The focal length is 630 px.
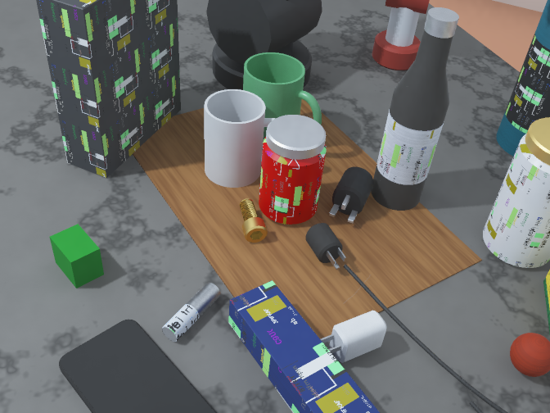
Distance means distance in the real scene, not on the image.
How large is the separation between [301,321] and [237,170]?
227 millimetres

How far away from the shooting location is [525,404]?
0.562m

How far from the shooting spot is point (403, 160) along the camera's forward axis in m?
0.688

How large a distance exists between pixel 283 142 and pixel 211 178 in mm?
143

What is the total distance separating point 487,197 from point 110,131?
454 mm

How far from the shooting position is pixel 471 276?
26.43 inches

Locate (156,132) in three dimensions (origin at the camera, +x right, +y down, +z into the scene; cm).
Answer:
(-15.0, -9.4, 81.3)

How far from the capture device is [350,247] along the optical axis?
2.256ft

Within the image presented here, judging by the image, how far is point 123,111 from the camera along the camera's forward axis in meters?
0.729

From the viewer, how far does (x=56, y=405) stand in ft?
1.751

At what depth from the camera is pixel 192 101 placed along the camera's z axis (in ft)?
2.866

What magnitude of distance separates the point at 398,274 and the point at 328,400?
0.645ft

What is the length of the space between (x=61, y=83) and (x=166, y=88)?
0.152 metres

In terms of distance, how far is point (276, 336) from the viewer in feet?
1.812

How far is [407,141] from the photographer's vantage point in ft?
2.204

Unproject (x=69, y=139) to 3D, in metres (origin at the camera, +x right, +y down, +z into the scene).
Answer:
(-0.232, -0.076, 0.730)

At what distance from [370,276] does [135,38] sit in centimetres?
36.1

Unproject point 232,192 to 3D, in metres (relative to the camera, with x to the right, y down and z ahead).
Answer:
(-0.049, -0.016, 0.739)
